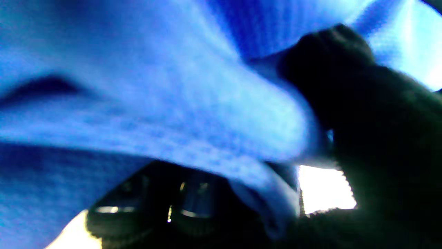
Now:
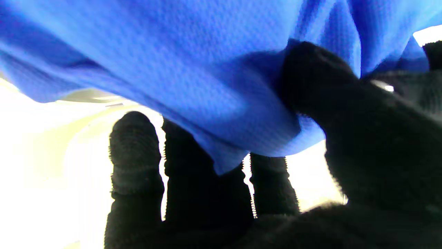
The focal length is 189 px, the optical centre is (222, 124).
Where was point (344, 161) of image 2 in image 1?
on the gripper
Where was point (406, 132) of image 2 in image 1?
on the gripper
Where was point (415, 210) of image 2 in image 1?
on the gripper
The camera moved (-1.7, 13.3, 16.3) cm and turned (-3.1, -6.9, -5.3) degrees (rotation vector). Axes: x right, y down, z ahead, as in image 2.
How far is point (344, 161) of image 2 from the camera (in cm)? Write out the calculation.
In image 1: it moves with the camera, so can't triangulate
Depth ≈ 5.7 cm
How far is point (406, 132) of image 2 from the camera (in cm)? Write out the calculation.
In image 1: it moves with the camera, so can't triangulate
Depth ≈ 4.8 cm
